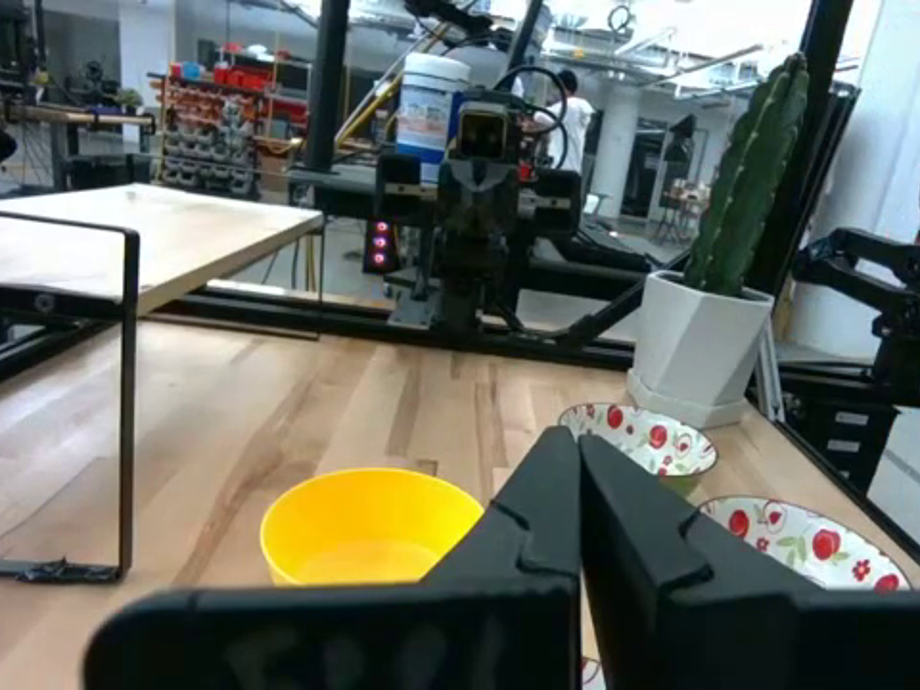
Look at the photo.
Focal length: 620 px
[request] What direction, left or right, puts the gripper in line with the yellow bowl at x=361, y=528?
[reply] Left for the yellow bowl at x=361, y=528.
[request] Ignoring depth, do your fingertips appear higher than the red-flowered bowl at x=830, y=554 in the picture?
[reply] Yes.
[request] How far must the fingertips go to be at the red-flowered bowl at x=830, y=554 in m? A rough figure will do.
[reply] 0.34 m.
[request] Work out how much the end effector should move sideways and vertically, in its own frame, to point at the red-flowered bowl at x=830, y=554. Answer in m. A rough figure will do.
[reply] The gripper should go 0.18 m right and 0.19 m down.
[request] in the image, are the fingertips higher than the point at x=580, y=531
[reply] Yes.
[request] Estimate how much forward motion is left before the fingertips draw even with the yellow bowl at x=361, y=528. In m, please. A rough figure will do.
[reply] Around 0.24 m forward.
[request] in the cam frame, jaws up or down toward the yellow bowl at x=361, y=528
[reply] Camera frame says down.
